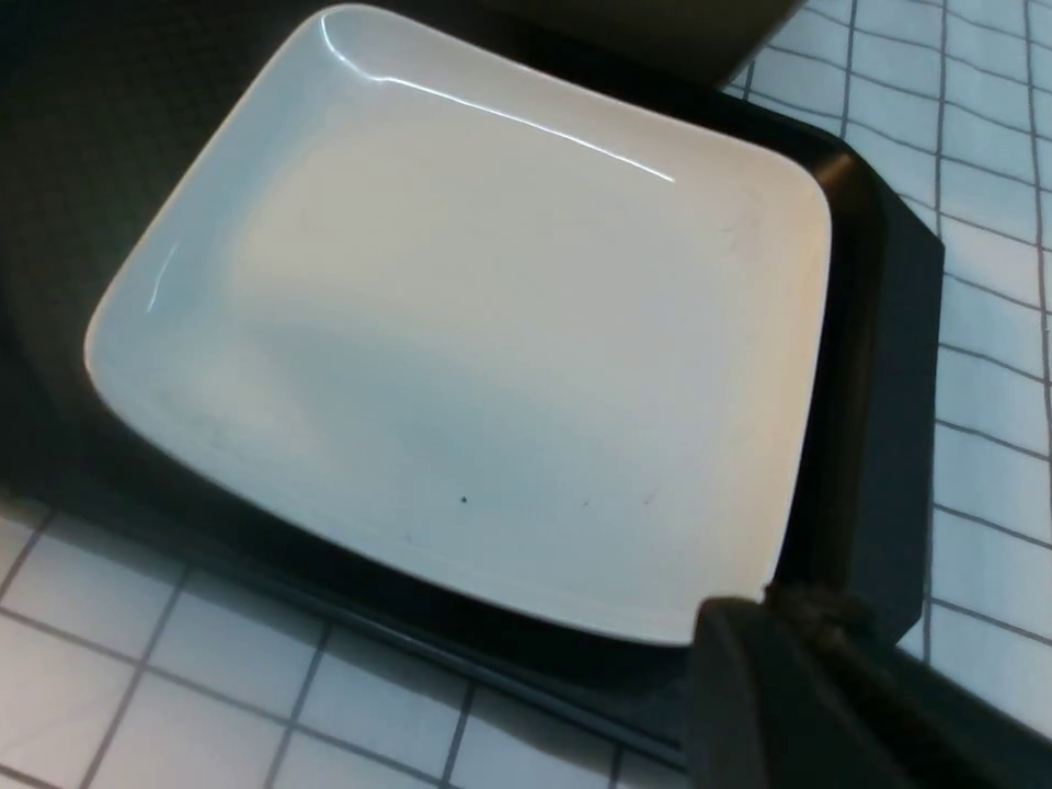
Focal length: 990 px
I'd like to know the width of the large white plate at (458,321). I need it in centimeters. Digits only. 25.8
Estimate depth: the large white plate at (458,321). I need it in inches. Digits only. 15.6
